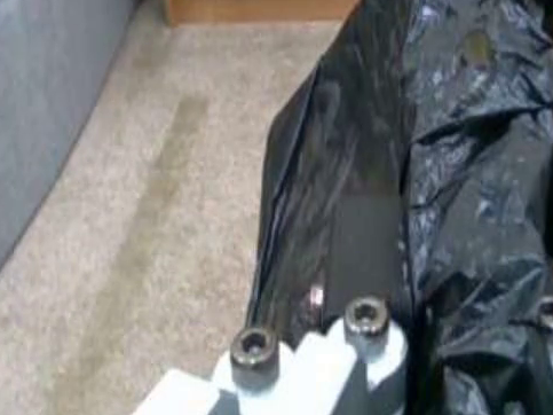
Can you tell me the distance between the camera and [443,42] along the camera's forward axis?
112 millimetres

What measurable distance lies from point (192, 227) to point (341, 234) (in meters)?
0.581

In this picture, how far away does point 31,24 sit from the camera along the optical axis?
0.713 m

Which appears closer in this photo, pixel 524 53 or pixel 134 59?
pixel 524 53

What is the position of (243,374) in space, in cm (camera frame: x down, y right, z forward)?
(1.9, -0.5, 8.9)

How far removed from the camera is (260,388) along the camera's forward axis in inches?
3.49

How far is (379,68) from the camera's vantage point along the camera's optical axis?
0.440ft

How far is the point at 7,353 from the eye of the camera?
0.587m

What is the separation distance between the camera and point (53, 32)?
0.761 m

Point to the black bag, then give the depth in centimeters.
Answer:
[487,122], 10.4 centimeters

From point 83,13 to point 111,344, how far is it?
423mm

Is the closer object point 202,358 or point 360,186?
point 360,186

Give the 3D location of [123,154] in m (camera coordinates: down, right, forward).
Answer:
(-0.054, -0.200, 0.792)

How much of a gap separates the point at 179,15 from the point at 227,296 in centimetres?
55.4

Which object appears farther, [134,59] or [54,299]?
[134,59]

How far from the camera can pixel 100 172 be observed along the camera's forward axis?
0.769 metres

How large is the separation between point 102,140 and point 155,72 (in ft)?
0.494

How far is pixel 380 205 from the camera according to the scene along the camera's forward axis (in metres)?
0.109
